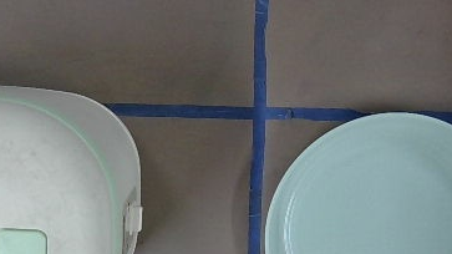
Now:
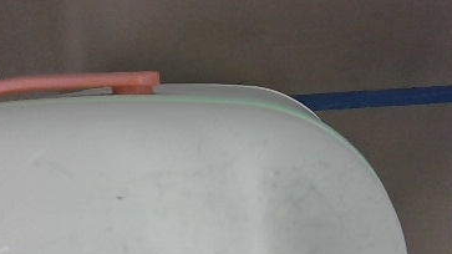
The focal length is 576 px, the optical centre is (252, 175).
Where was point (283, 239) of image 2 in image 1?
[12, 183]
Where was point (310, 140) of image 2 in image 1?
[38, 125]
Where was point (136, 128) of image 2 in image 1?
out of view
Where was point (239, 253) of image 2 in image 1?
out of view
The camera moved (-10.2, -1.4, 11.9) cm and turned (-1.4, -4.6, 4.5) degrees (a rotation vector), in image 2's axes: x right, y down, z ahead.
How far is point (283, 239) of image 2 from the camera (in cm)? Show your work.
Match in image 1: (12, 183)
Lens distortion: small
Corrected for the turn = (12, 183) rotated by (1.4, 4.6, -4.5) degrees = (65, 185)
Shift in x = 65 - 283 = -218 px
Pixels from centre = 65 - 252 = -187 px
Depth = (focal length × move right - pixels from centre × move ahead) / shift = (576 × (-10.2) - (-187) × 11.9) / (-218) = (-5875.2 - (-2225.3)) / (-218) = -3649.9 / (-218) = 16.7 cm
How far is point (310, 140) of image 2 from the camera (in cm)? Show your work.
Match in image 1: (38, 125)
Lens distortion: small
Corrected for the turn = (38, 125) rotated by (1.4, 4.6, -4.5) degrees = (85, 127)
Shift in x = 85 - 310 = -225 px
Pixels from centre = 85 - 252 = -167 px
Depth = (focal length × move right - pixels from centre × move ahead) / shift = (576 × (-10.2) - (-167) × 11.9) / (-225) = (-5875.2 - (-1987.3)) / (-225) = -3887.9 / (-225) = 17.3 cm
